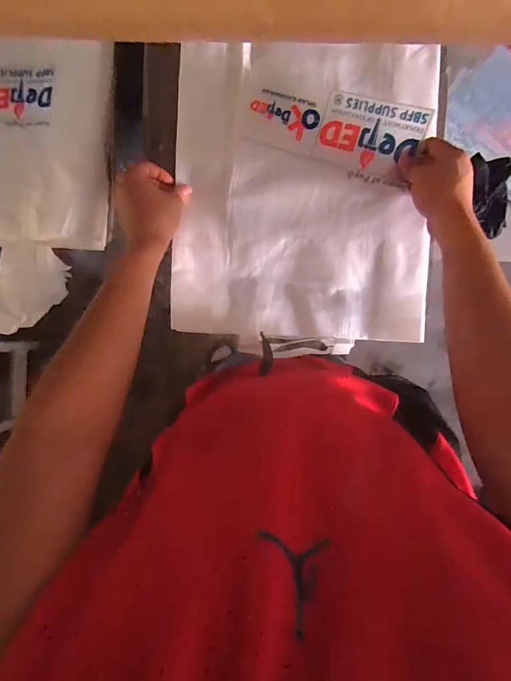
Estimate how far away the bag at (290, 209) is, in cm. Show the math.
Endpoints: (301, 42), (301, 338)
Physical size ≈ 39.8 cm
Apparent size = 338 − 42 = 296 px
Focal length ≈ 380 px
Distance from the camera = focal length × physical size / apparent size = 380 × 39.8 / 296 = 51.1 cm
